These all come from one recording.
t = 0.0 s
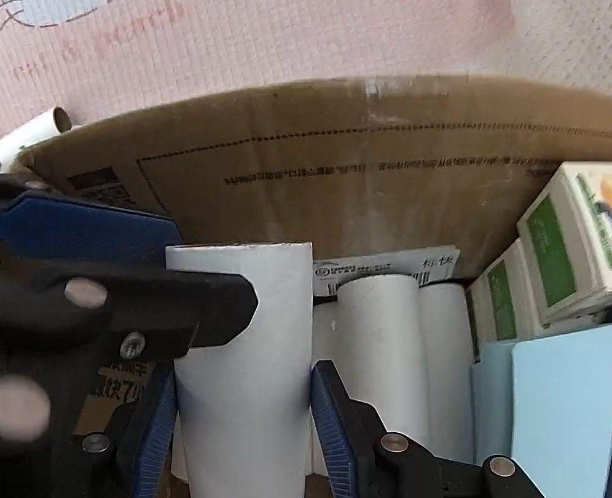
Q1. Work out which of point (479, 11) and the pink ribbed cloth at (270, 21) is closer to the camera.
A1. point (479, 11)

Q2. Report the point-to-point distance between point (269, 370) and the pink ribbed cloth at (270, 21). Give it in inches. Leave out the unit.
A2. 12.9

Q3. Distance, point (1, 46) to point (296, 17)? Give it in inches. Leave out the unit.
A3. 13.0

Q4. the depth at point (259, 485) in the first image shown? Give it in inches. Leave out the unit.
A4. 4.3

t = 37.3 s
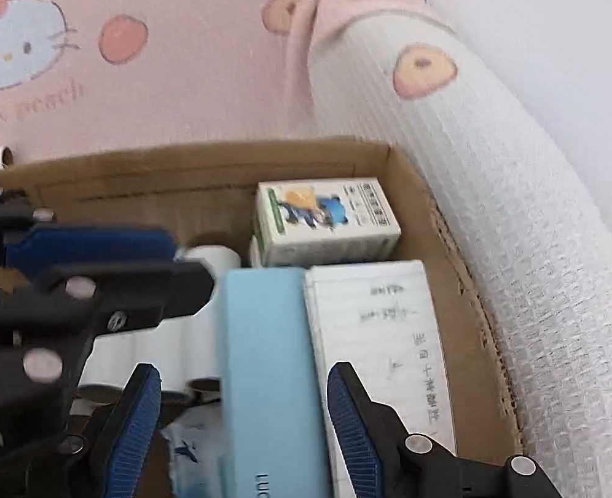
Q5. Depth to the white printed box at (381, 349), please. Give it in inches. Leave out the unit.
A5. 8.6

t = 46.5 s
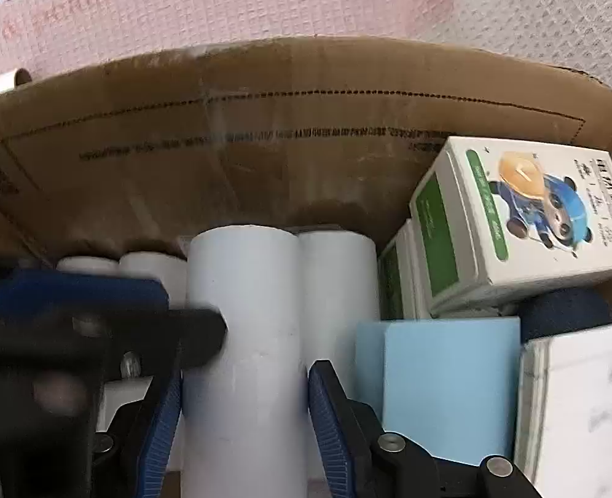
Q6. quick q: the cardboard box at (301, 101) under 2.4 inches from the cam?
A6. No.

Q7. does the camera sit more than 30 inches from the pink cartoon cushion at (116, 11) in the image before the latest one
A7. No.

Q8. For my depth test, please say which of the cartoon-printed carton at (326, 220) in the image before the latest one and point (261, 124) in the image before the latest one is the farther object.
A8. point (261, 124) in the image before the latest one

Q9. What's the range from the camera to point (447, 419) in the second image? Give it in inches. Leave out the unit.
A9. 8.0

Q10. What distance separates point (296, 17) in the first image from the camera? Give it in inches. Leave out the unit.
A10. 12.1

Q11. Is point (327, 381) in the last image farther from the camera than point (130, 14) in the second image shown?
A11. No.

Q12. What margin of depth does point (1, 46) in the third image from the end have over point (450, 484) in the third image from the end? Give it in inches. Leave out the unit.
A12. 8.3

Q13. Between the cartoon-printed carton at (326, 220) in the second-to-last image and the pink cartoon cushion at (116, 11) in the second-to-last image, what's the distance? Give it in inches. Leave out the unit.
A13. 16.4

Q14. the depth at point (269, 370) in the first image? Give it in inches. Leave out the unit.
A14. 4.0

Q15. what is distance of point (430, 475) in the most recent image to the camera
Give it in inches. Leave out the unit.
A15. 2.6

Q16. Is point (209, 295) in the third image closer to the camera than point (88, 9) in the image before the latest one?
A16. Yes.

